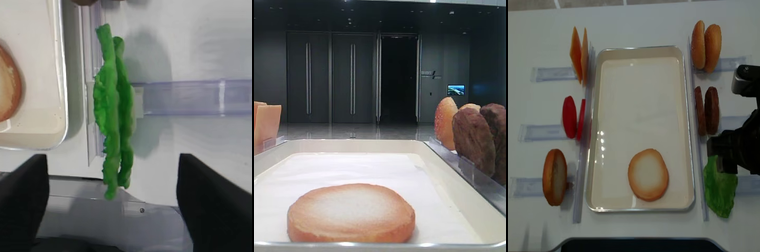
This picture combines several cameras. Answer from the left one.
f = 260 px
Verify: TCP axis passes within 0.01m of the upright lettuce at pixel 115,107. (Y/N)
N
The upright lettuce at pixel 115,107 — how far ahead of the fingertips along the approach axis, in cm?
2.5cm
